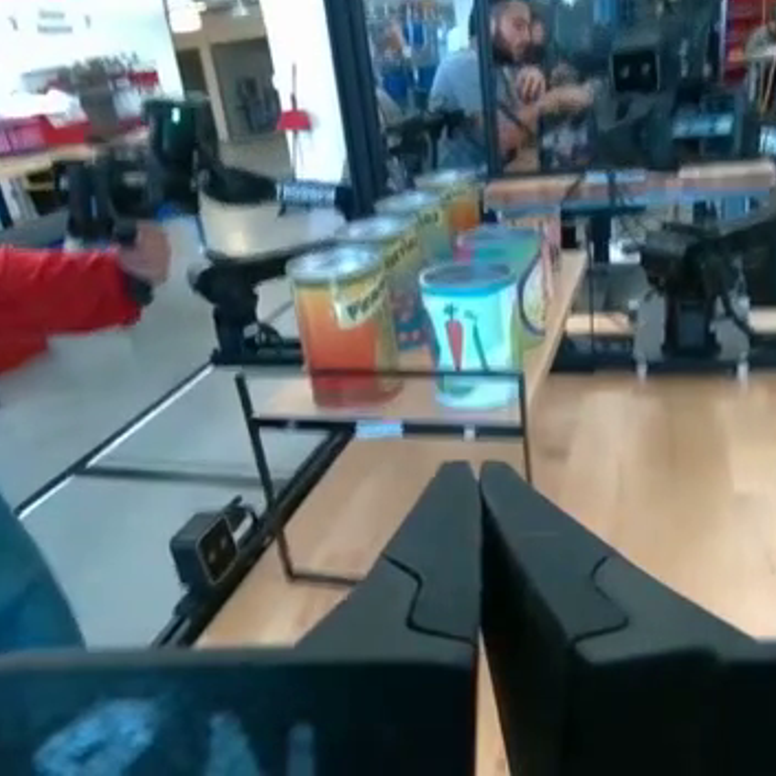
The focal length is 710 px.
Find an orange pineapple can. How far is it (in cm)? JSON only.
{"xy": [337, 278], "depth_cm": 46.1}
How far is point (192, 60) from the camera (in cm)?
417.1
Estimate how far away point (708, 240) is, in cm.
75.5
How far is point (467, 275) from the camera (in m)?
0.49
